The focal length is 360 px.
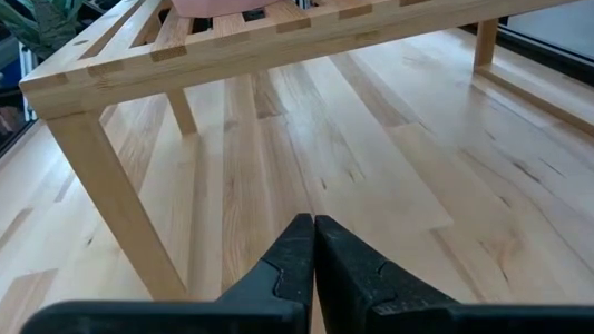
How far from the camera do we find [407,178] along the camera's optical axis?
34.6 centimetres

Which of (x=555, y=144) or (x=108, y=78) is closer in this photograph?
(x=108, y=78)

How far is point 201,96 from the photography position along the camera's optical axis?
23.41 inches

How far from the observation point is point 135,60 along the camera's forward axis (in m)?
0.16

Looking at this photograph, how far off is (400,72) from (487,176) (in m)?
0.27

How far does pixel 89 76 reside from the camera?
158mm

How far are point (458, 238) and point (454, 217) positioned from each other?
0.075ft

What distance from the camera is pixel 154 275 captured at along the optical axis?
0.23 metres

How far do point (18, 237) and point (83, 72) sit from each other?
0.31 m

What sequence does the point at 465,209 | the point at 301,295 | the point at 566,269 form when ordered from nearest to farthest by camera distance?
1. the point at 301,295
2. the point at 566,269
3. the point at 465,209

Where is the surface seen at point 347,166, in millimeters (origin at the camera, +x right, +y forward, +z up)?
(52, 376, 0)

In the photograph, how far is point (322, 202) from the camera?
1.116 feet

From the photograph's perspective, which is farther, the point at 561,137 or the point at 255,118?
the point at 255,118

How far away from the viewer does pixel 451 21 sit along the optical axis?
0.583 ft

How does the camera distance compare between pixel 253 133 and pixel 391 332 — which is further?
pixel 253 133

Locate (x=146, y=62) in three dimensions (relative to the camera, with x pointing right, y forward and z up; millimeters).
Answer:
(-68, 160, 47)

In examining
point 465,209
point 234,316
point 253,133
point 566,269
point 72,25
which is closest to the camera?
point 234,316

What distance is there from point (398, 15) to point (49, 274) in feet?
1.14

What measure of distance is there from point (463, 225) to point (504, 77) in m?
0.30

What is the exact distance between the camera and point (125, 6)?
305 mm

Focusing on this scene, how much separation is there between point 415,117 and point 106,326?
0.44m

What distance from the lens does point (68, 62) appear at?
16.9 cm

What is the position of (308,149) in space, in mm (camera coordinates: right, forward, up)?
(12, 413, 20)
